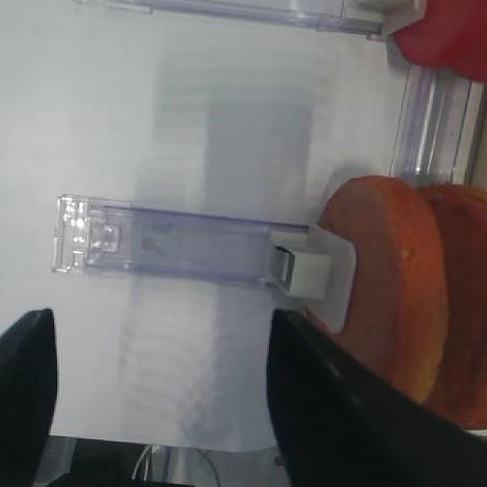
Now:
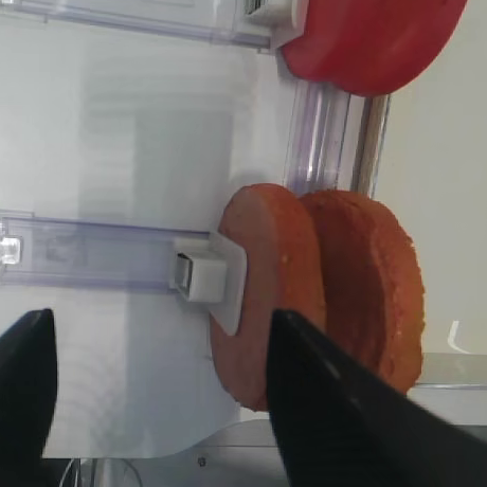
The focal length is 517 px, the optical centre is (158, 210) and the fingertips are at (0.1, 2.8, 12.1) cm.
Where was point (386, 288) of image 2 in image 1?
out of view
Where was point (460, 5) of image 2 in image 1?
out of view
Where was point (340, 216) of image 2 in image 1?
[460, 212]
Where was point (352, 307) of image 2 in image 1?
[473, 309]
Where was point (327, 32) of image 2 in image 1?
[452, 16]
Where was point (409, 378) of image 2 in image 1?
out of view
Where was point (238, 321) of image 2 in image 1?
[345, 318]
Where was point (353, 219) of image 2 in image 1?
[476, 215]
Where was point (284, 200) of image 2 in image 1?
[400, 193]
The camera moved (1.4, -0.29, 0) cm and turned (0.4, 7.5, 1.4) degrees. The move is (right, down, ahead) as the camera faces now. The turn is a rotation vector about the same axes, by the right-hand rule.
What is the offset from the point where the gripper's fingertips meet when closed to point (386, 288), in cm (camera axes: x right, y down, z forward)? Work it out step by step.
Match in image 1: out of view, so can't triangulate
Estimated depth ~ 18.6 cm
Right of the camera = (x - centre x) * depth / focal length = (386 - 158) * 18.6 / 517 = 8.2 cm
Down from the camera = (y - centre y) * depth / focal length = (288 - 210) * 18.6 / 517 = 2.8 cm
Offset = (right, down, depth) - fingertips = (8.2, 2.8, 18.6) - (0.1, 2.8, 12.1) = (8.1, 0.0, 6.5) cm
If I closed now, would that point be between the fingertips? no
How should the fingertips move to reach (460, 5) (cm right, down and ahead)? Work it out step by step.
Match in image 1: out of view, so can't triangulate
Estimated depth ~ 18.3 cm
Right of the camera ~ 10.5 cm
Down from the camera ~ -7.2 cm
Offset = (right, down, depth) - fingertips = (10.5, -7.2, 18.3) - (0.1, 2.8, 12.1) = (10.4, -10.0, 6.2) cm
If I closed now, would that point be between the fingertips? no
